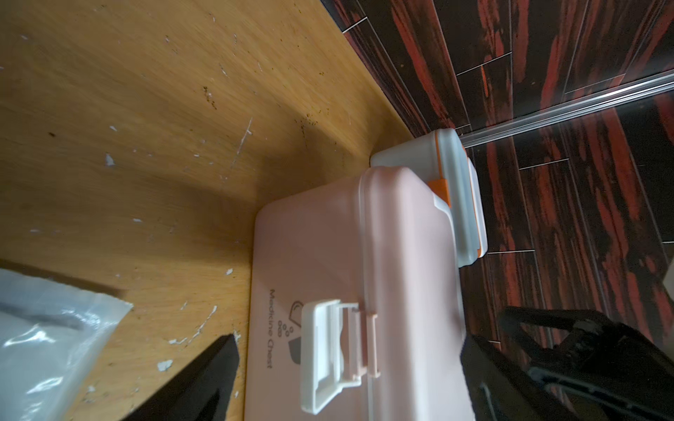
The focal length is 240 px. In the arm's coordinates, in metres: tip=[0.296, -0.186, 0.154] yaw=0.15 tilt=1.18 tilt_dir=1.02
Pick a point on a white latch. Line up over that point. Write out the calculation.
White latch: at (326, 373)
Where the gripper would land: (345, 347)
Error right in the picture ≈ 0.028 m, ignoring height (the point only appears left of the landing spot because of the viewpoint)
Error up in the picture ≈ -0.018 m
Picture right, in the arm's axes = (cos(yaw), sin(yaw)) = (cos(0.15), sin(0.15)) = (0.989, 0.149)
Picture up, in the arm's axes = (-sin(yaw), cos(yaw)) = (-0.149, 0.989)
Move = error right · picture right + error up · picture up = 0.028 · (0.989, 0.149) + (-0.018) · (-0.149, 0.989) = (0.030, -0.014) m
Goal = tip + move = (0.296, -0.186) + (0.030, -0.014) = (0.326, -0.200) m
Length of the move = √(0.030² + (-0.014)²) = 0.033 m
Lined up before moving (within 0.02 m)? 0.033 ≥ 0.02, so no
